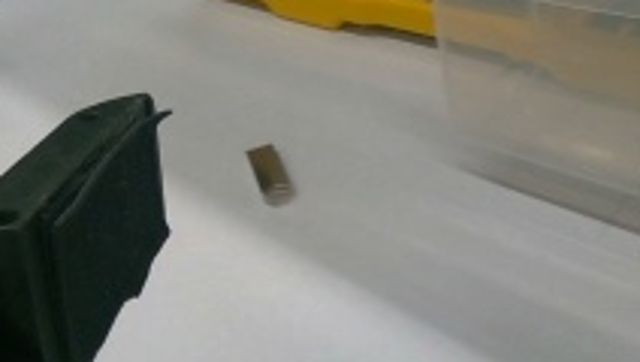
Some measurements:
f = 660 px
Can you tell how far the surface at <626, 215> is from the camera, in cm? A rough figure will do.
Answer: 22 cm from the camera.
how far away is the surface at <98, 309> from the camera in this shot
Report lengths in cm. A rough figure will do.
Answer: 8 cm.
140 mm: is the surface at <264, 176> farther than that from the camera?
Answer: Yes.
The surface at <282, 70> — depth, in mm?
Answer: 346 mm or so.
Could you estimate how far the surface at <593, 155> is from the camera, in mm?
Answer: Looks like 198 mm.
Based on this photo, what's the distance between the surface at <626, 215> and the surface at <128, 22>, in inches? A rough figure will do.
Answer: Close to 13 in.
